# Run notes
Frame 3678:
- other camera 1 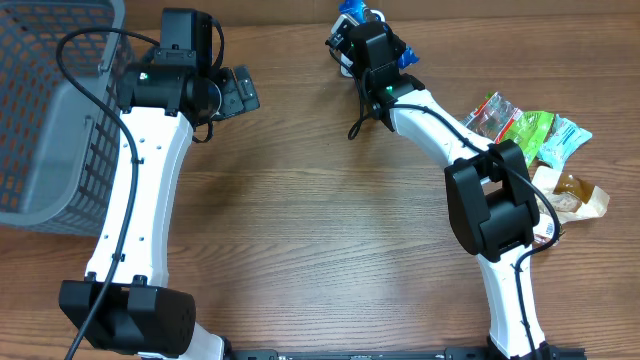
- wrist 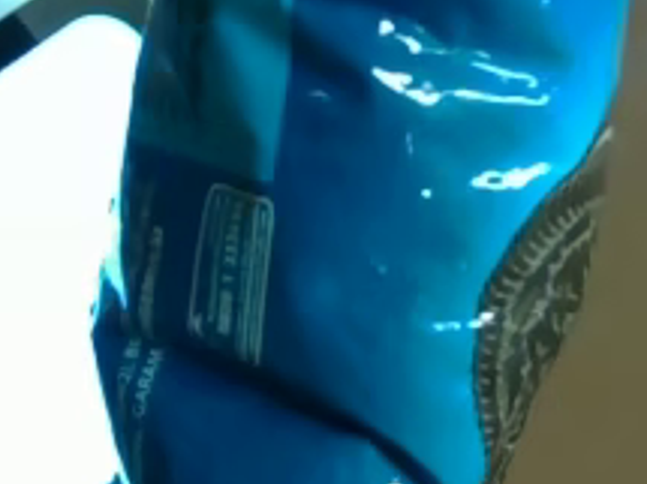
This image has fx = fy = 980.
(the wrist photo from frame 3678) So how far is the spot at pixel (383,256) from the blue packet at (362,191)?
about 0.5 cm
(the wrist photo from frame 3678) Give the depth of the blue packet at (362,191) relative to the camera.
about 7.3 cm
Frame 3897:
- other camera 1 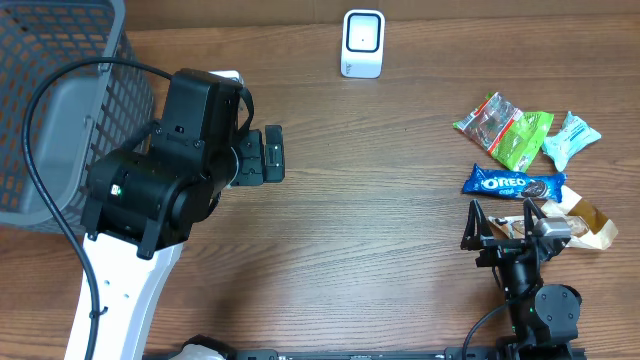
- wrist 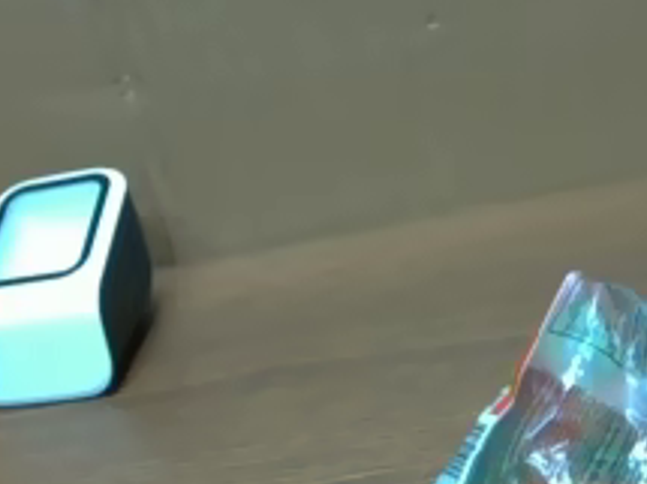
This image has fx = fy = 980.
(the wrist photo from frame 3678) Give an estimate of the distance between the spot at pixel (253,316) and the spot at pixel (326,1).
about 2.4 cm
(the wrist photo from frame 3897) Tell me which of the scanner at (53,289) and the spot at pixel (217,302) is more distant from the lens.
the spot at pixel (217,302)
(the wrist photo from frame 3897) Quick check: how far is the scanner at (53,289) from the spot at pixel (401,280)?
about 19.4 cm
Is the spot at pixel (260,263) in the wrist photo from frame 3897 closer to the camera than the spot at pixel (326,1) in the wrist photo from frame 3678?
no
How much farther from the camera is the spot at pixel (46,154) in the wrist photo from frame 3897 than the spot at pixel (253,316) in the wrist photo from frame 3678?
56.0 cm
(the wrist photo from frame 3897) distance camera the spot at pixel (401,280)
about 56.0 cm
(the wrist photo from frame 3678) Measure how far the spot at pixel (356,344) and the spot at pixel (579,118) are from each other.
about 2.6 cm
